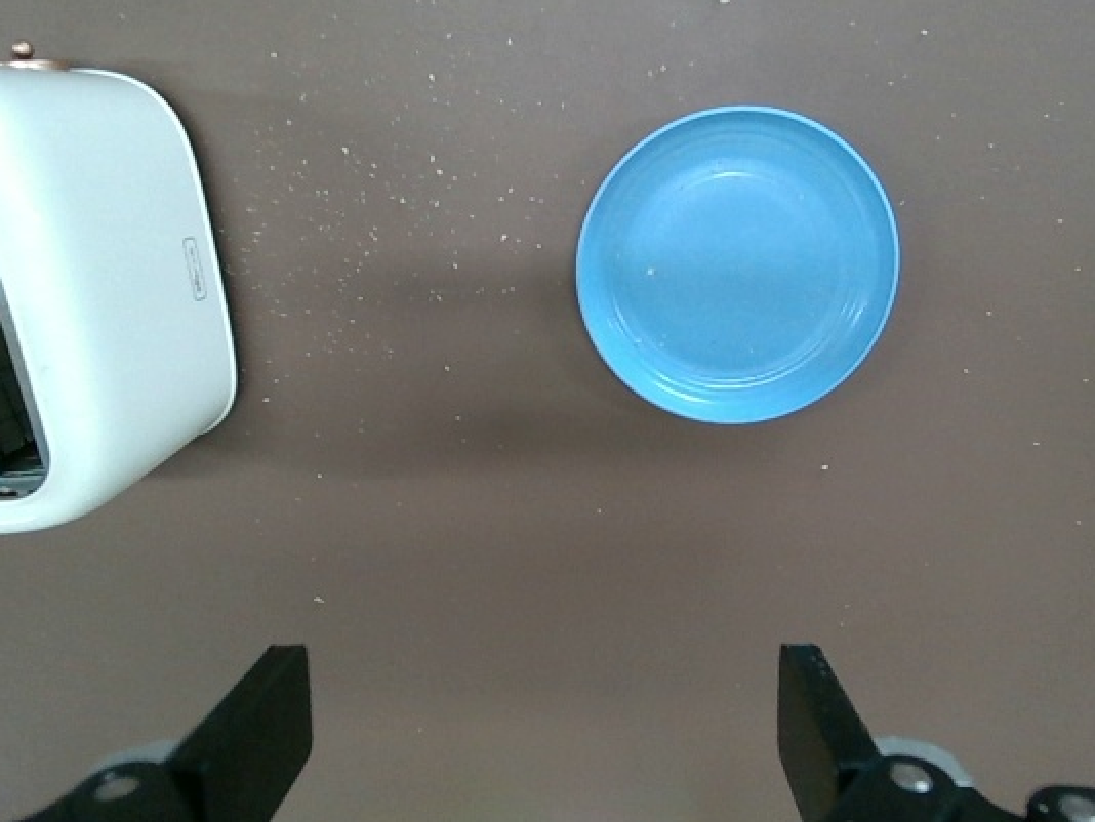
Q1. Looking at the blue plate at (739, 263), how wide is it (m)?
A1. 0.199

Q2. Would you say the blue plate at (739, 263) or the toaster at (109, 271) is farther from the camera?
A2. blue plate

